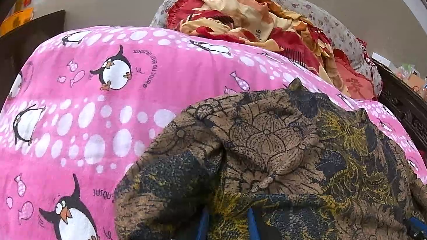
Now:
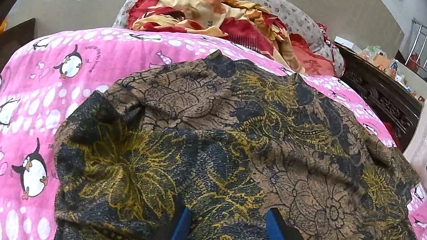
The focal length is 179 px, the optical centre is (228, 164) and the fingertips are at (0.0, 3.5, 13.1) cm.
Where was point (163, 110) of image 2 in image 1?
[253, 160]
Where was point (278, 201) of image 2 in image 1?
out of view
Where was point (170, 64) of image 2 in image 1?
[251, 93]
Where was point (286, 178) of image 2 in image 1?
[362, 235]
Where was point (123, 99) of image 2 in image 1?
[198, 137]
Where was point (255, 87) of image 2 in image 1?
[336, 132]
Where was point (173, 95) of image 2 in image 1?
[259, 136]
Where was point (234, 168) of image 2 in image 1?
[325, 230]
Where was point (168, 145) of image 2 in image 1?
[257, 211]
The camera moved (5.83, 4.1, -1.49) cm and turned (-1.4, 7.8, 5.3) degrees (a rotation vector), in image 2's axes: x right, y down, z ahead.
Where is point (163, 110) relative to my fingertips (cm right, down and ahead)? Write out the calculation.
In image 1: (253, 160)
Lens distortion: too large to triangulate
Depth ≈ 14.7 cm
Right of the camera ≈ -5.8 cm
Down from the camera ≈ -4.9 cm
Offset = (right, down, depth) - fingertips = (-5.8, -4.9, 14.7) - (0.0, 3.5, 13.1) = (-5.8, -8.4, 1.6) cm
Between the fingers? no
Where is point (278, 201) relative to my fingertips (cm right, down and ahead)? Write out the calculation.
In image 1: out of view, so can't triangulate
Depth ≈ 13.6 cm
Right of the camera = (x - centre x) * depth / focal length = (278 - 228) * 13.6 / 179 = 3.8 cm
Down from the camera = (y - centre y) * depth / focal length = (201 - 164) * 13.6 / 179 = 2.8 cm
Offset = (right, down, depth) - fingertips = (3.8, 2.8, 13.6) - (0.0, 3.5, 13.1) = (3.8, -0.7, 0.5) cm
Between the fingers? maybe
